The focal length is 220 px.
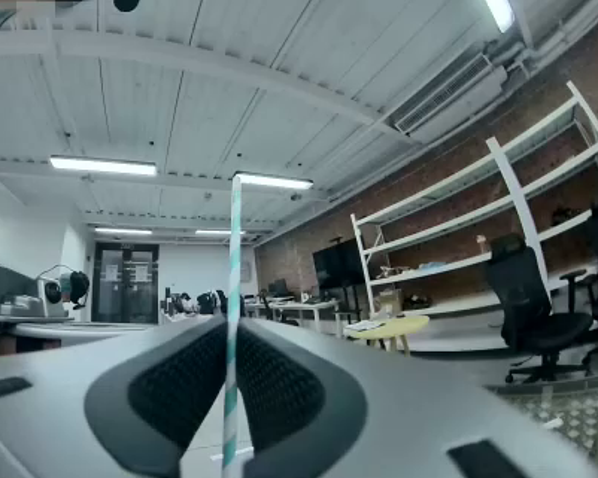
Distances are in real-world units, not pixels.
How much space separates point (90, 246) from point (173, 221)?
2030mm

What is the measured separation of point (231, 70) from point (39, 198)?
12.641ft

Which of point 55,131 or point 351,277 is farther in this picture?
point 351,277

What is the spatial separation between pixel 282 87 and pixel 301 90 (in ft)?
0.633

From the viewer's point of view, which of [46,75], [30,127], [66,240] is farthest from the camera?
[66,240]

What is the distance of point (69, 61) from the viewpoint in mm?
741

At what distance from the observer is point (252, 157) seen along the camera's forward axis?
2.703 metres

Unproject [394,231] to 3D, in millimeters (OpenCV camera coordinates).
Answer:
(1354, -80, 3248)

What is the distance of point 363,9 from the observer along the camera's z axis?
3.801 feet

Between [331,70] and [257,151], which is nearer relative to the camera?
[331,70]

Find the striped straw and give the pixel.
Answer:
(233, 313)

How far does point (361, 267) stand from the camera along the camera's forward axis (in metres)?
3.300

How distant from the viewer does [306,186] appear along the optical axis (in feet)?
9.920

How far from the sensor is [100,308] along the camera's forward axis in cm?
353.8

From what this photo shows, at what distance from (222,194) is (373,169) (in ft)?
8.368

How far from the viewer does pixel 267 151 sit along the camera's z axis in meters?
2.646

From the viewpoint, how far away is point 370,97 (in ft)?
6.957

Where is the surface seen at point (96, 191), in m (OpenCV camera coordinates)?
(-3.065, -0.639, 2.483)
